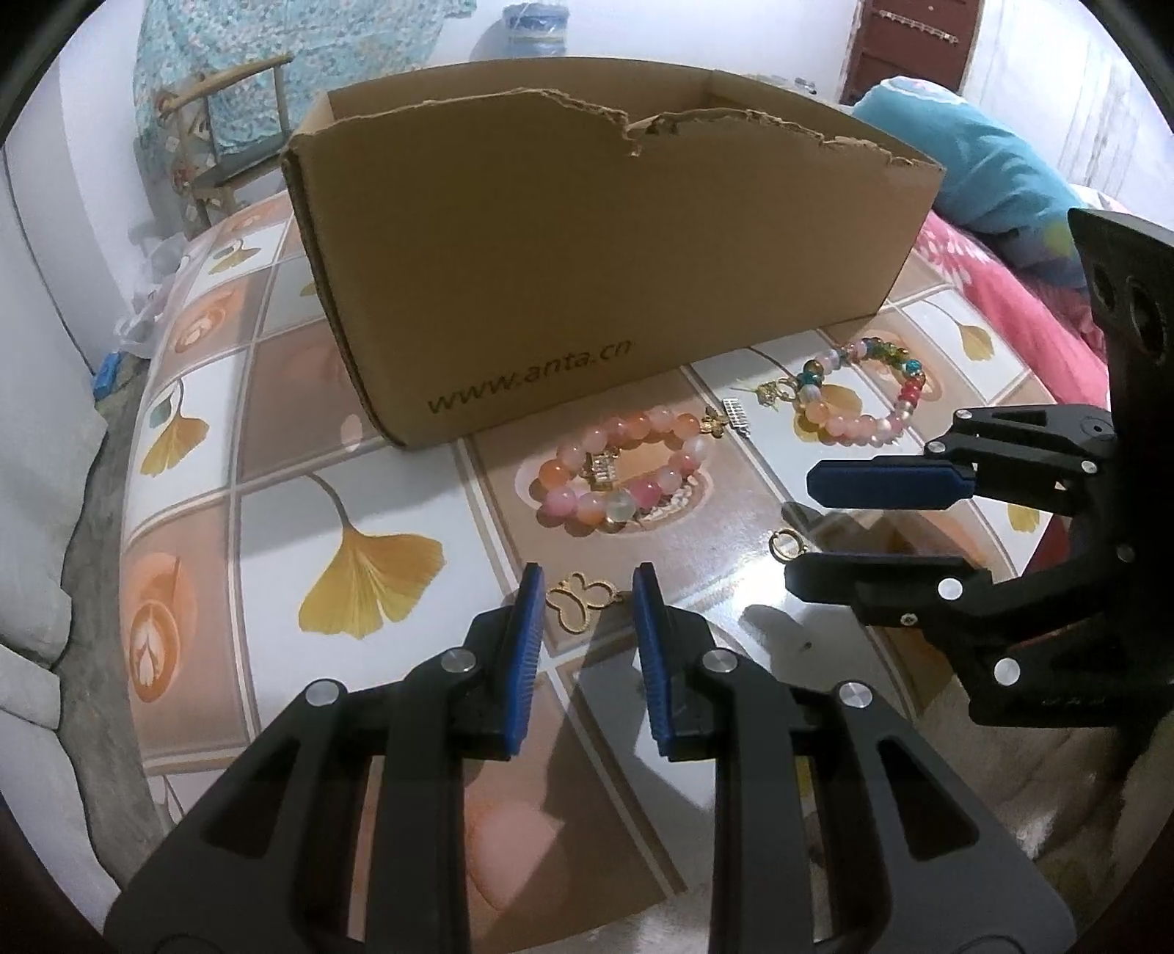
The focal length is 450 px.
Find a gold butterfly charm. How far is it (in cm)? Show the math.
Location: (560, 588)
Edges: (557, 618), (602, 580)
Size in pixels = √((602 − 557)² + (618 − 580)²) = 59 px
True size ≈ 1.8 cm
Distance = focal length × true size / size in pixels = 450 × 1.8 / 59 = 13.7 cm
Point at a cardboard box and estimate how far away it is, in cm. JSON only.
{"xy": [523, 236], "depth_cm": 10.5}
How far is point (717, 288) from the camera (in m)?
0.158
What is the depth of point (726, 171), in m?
0.111
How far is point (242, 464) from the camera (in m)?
0.145
